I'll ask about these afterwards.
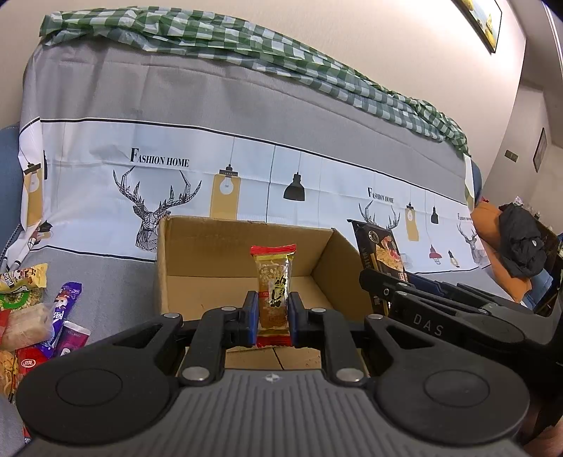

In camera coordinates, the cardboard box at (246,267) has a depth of 0.407 meters.
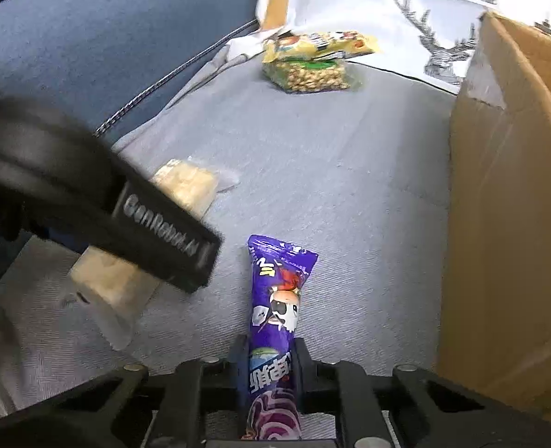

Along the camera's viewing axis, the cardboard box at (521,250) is 0.108 meters out.
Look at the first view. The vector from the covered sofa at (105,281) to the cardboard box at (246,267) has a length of 0.225 meters.
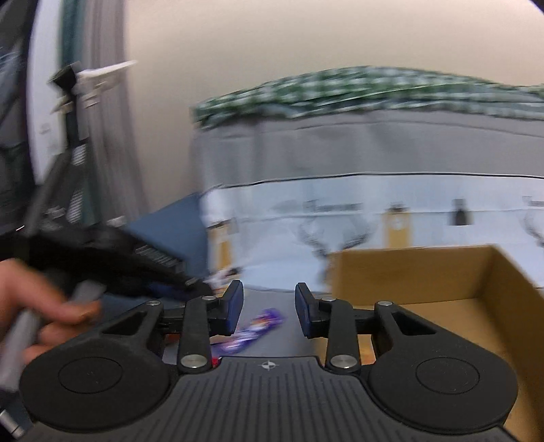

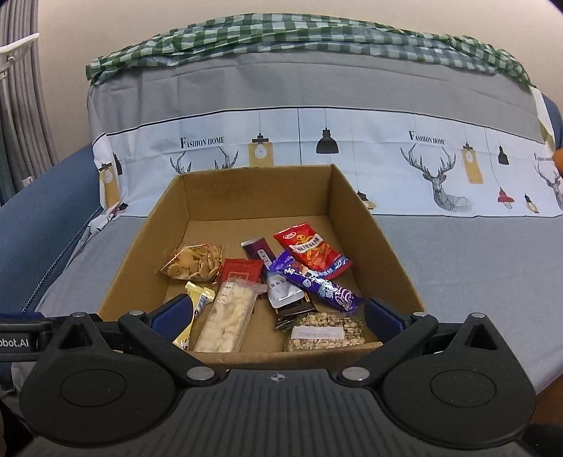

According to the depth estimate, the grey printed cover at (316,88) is 0.598 meters from the camera.
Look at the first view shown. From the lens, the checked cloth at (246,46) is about 0.464 meters away.
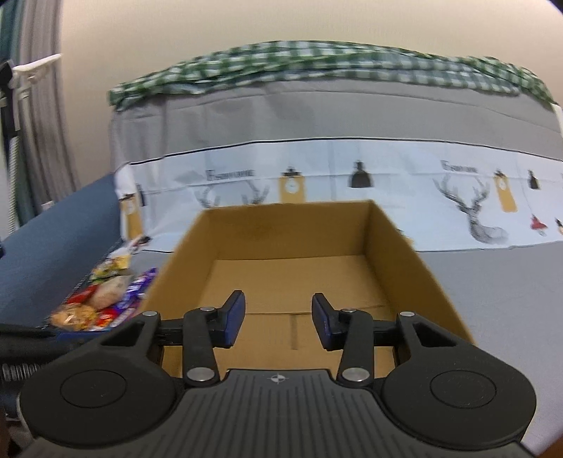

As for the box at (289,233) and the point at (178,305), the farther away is the box at (289,233).
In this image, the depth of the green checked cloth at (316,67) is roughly 0.562 meters.
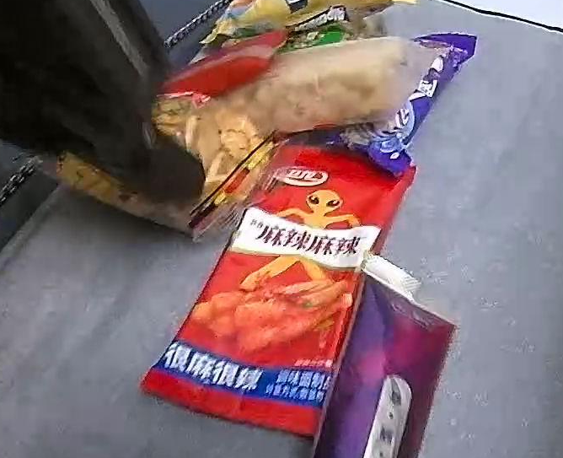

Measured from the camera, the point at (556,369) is 0.205 meters away.
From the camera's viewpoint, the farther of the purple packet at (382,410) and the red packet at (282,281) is the red packet.
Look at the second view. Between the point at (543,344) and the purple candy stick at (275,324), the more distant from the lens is the purple candy stick at (275,324).
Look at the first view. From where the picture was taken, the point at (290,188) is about 0.617 meters away.
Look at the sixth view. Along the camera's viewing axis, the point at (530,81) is 0.337 meters out.
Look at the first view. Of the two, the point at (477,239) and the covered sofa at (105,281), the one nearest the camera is the covered sofa at (105,281).
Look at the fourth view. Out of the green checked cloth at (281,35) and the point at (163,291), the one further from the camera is the green checked cloth at (281,35).
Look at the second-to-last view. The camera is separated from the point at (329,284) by 0.386 meters.
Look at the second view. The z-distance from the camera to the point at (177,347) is 0.171 meters.
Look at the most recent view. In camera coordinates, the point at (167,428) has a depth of 0.196 meters.
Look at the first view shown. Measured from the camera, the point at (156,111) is 0.451 meters away.
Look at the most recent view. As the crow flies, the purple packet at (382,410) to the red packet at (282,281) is 0.069 meters.
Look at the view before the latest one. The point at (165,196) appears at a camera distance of 0.650 meters.
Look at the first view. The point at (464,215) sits 1.015 meters from the camera.
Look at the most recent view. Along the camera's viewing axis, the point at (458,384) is 0.204 meters out.
